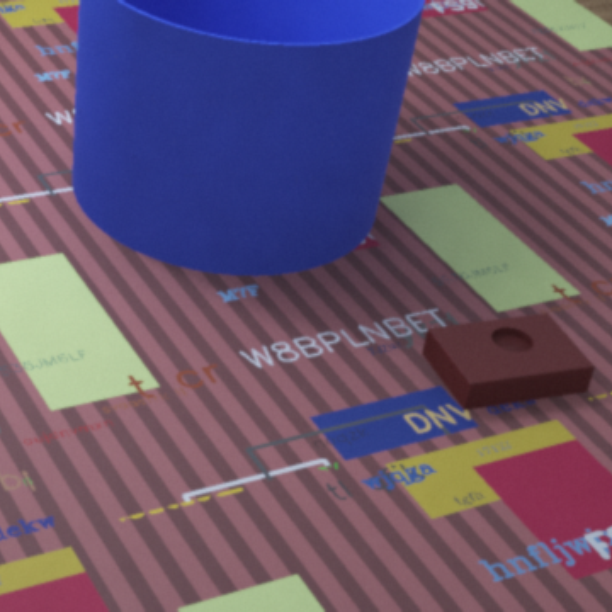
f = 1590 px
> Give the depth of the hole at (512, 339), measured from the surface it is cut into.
0.5 cm.
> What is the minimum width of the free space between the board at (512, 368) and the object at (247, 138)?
9.8 cm.
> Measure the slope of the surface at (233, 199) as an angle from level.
88°.
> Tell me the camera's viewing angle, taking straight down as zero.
56°.
